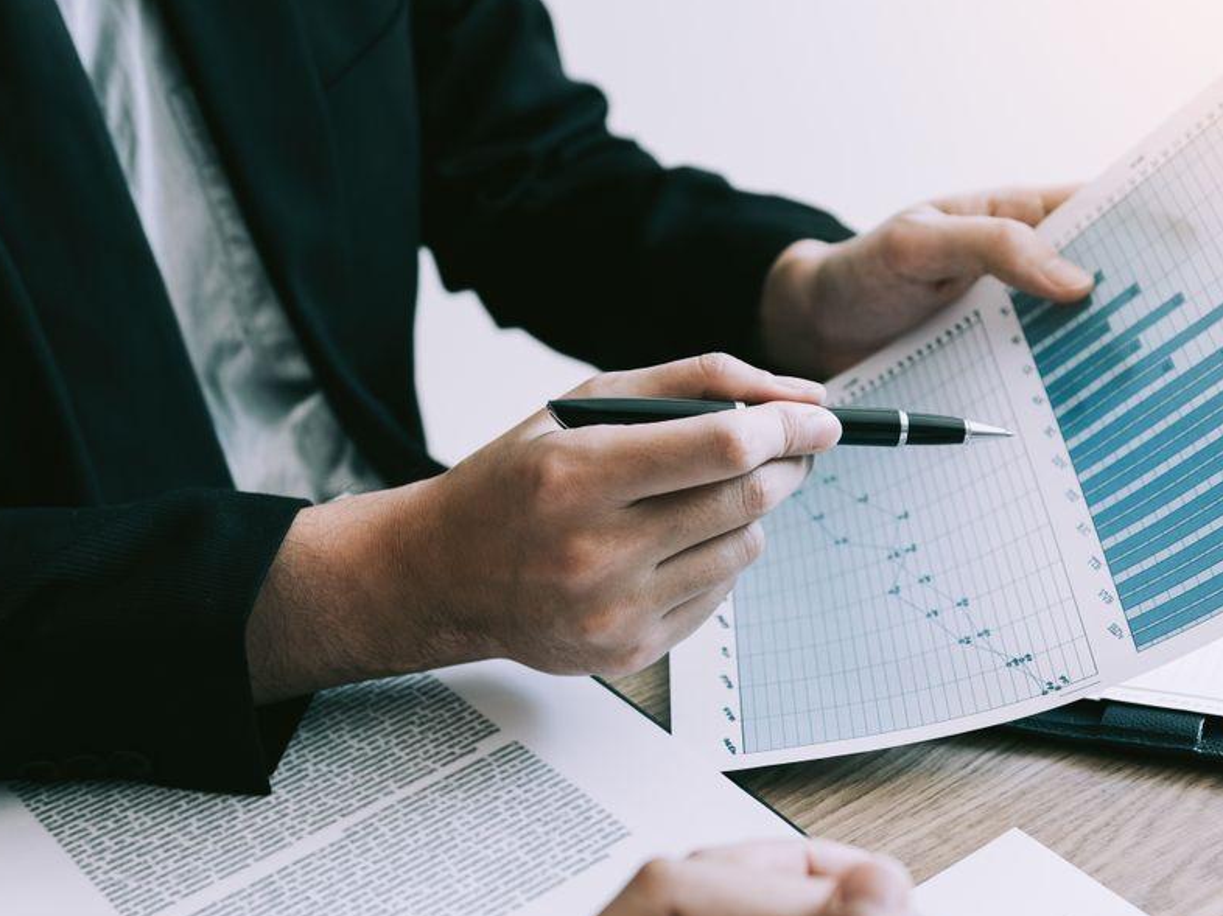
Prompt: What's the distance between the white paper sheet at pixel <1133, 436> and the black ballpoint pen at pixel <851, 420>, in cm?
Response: 8.3 cm

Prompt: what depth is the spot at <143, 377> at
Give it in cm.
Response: 66.2 cm

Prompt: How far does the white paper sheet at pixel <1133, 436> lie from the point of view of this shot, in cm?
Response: 58.3 cm

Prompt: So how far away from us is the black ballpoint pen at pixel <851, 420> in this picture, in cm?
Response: 57.5 cm

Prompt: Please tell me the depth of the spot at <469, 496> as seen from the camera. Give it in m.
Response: 0.560 m

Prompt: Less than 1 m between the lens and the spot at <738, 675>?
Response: yes

